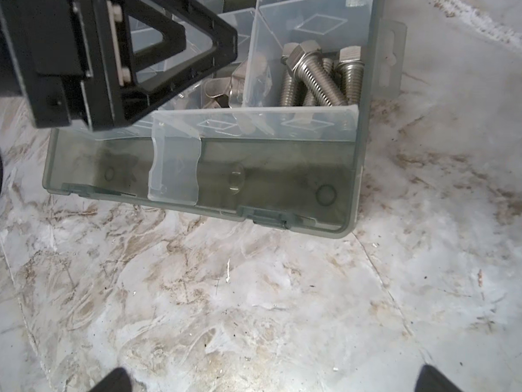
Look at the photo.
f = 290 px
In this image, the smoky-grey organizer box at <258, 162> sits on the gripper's left.
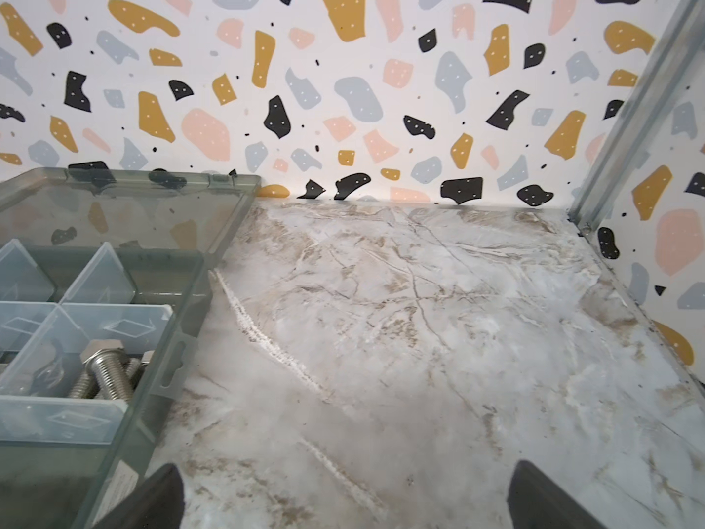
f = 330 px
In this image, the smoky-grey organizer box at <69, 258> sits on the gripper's left.
